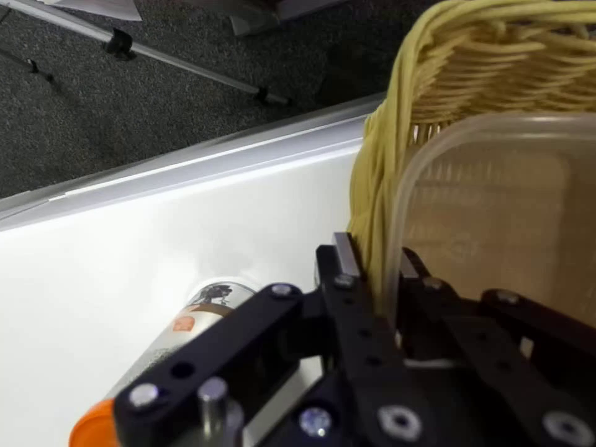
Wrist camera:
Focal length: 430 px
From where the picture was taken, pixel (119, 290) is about 329 mm away.
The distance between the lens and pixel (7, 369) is 389 mm.
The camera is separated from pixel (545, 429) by 74 mm.
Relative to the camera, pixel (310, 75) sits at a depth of 1103 mm.
